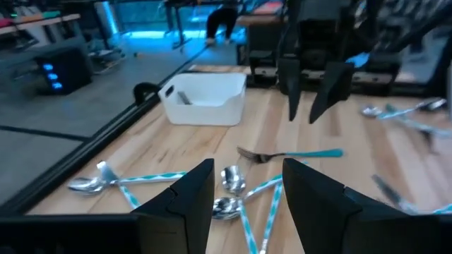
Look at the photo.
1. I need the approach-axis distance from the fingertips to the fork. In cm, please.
Close to 29.7 centimeters.
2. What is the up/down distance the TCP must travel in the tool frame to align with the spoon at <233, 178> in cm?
15.0 centimeters down relative to the gripper axis.
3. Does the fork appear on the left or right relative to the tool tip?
It's right for the fork.
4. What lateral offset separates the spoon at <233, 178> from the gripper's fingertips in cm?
0.3 centimeters left to line up with the spoon at <233, 178>.
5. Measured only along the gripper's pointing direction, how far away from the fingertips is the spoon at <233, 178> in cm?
About 23.0 centimeters, forward only.
